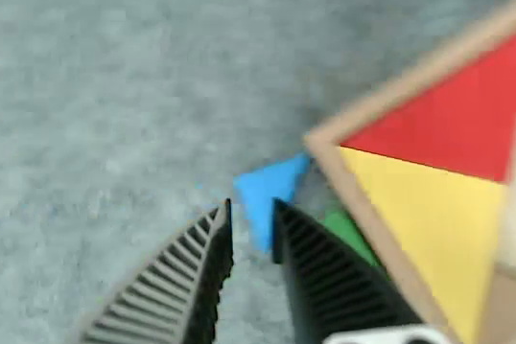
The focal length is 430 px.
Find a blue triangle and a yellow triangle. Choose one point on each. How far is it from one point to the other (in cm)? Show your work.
Blue triangle: at (275, 181), depth ~ 18.7 cm
Yellow triangle: at (442, 215), depth ~ 17.9 cm
Offset in the image plane ~ 7.0 cm
Depth offset = 18.7 - 17.9 = 0.8 cm
Total distance = sqrt(offset in the image plane**2 + depth offset**2) = sqrt(7.0**2 + 0.8**2) = 7.0 cm
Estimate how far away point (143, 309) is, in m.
0.09
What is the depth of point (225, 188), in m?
0.20
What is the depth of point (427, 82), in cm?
18.3
